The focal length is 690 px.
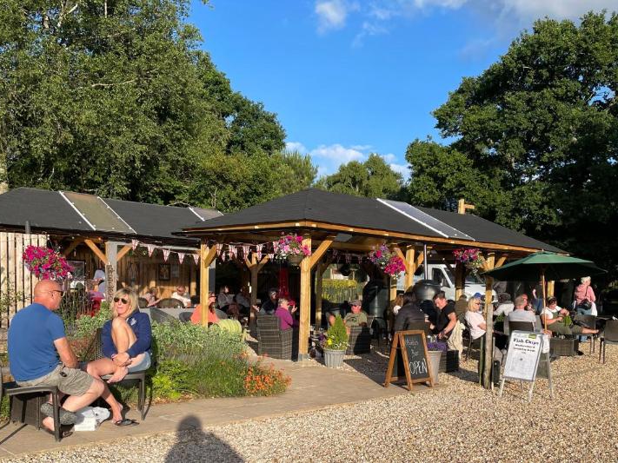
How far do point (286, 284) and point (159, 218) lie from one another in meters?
4.35

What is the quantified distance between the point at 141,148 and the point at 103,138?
1.41m

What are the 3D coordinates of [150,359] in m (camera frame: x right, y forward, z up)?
(-1.54, 6.81, -1.25)

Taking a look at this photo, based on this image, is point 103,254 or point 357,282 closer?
point 103,254

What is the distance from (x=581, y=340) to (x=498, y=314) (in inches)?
127

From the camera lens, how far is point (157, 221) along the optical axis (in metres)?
19.2

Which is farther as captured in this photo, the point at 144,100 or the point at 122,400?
the point at 144,100

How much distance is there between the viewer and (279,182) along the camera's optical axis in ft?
127

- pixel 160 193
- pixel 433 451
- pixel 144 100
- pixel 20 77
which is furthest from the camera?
pixel 160 193

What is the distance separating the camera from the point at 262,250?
16.1 meters

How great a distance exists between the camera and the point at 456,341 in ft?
36.8

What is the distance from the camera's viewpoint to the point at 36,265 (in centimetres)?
1028

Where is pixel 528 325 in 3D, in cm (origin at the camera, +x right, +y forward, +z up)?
(296, 916, -127)

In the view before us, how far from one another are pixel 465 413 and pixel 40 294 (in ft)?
14.8

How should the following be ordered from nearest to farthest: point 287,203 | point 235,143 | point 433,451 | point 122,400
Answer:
point 433,451
point 122,400
point 287,203
point 235,143

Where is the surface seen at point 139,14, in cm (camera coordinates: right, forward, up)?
(-638, 2623, 819)

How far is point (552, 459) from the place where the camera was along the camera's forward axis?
555cm

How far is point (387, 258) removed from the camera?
1247 cm

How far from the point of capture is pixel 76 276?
16.5 metres

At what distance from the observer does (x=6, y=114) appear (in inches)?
855

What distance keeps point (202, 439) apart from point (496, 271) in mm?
6813

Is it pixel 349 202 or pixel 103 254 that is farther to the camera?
pixel 103 254

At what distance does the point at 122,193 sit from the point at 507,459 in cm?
2224
